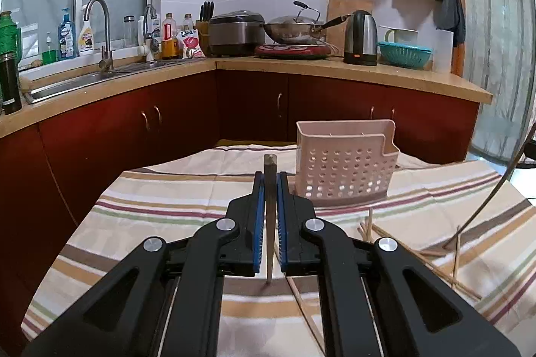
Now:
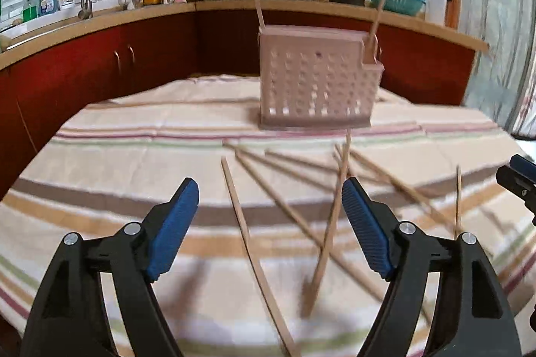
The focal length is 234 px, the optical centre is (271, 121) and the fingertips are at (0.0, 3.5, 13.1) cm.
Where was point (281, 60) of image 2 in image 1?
[317, 156]
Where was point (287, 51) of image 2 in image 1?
[323, 149]
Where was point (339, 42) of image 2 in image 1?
[365, 139]
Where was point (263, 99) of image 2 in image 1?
[300, 184]
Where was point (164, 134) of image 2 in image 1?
[213, 214]
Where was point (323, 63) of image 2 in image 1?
[352, 156]
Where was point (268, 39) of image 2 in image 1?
[307, 140]
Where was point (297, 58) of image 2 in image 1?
[331, 154]
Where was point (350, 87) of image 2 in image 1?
[372, 172]
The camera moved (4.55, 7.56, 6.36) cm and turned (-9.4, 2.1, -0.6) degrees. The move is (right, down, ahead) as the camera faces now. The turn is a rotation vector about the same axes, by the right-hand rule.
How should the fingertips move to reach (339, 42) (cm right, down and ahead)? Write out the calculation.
Match in image 1: (365, 139)
Lens distortion: too large to triangulate
Depth by eye ~ 28.3 cm
Right of the camera ~ 8.8 cm
Down from the camera ~ -10.2 cm
From the fingertips = (right, down, depth) - fingertips = (8.8, -10.2, 28.3) - (0.0, 3.5, 13.1) = (8.8, -13.7, 15.2) cm
Would the fingertips close on that exact spot? no
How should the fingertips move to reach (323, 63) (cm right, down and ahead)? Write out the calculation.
Match in image 1: (352, 156)
Lens distortion: too large to triangulate
Depth by eye ~ 29.7 cm
Right of the camera ~ 6.9 cm
Down from the camera ~ -7.8 cm
From the fingertips = (right, down, depth) - fingertips = (6.9, -7.8, 29.7) - (0.0, 3.5, 13.1) = (6.9, -11.3, 16.6) cm
Would the fingertips close on that exact spot? no
